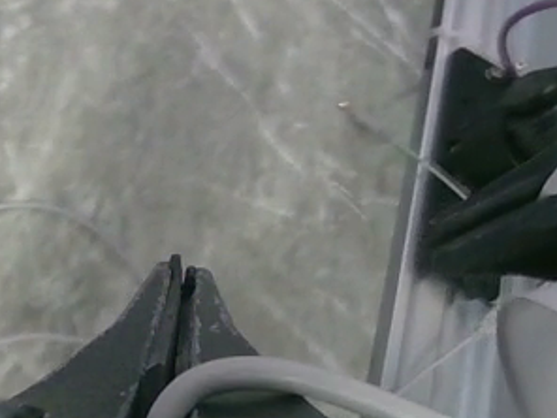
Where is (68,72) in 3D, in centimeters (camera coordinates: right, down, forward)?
(-13.0, -8.5, 44.6)

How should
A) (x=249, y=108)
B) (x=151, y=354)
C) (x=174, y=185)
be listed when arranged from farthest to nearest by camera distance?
(x=249, y=108), (x=174, y=185), (x=151, y=354)

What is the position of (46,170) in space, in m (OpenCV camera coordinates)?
(-0.136, -0.023, 0.422)

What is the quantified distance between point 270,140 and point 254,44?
0.238 feet

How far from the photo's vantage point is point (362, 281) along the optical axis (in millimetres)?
507

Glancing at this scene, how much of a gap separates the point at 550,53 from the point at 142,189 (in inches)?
16.49

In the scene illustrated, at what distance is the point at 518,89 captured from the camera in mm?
499

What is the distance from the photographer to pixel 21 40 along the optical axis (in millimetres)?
436

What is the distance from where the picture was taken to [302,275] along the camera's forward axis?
1.594 ft

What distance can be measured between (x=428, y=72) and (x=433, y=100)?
0.027 metres

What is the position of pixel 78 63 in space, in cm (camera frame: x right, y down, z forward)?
(-12.5, -9.1, 45.0)

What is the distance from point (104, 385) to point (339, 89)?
479mm

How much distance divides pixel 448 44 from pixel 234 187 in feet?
0.802

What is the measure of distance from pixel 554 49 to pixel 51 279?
0.499m

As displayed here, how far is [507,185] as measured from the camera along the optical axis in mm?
223

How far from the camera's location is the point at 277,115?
0.513m

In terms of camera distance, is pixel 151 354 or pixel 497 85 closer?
pixel 151 354

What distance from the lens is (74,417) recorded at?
73 millimetres

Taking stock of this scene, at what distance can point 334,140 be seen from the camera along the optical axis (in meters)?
0.530

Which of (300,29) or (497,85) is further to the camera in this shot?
(497,85)

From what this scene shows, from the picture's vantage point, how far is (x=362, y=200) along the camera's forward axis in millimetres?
526

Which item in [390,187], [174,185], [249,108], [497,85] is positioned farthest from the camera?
[497,85]

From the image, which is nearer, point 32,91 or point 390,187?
point 32,91
